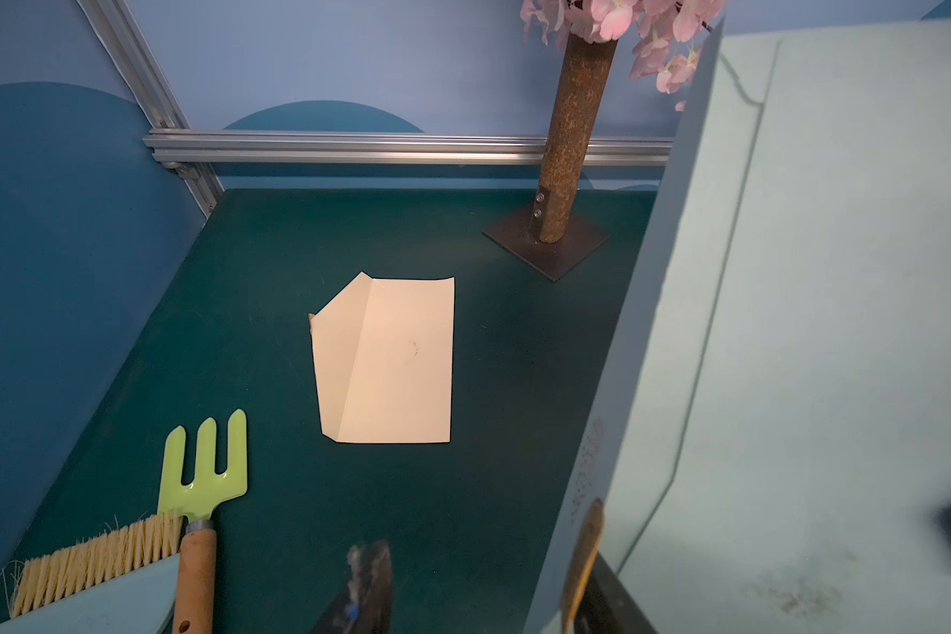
Left/right direction to push the green garden fork at <194, 499> to the envelope at <382, 330>: right.
The answer for where the envelope at <382, 330> is vertically in the image relative to the green garden fork at <194, 499> is up.
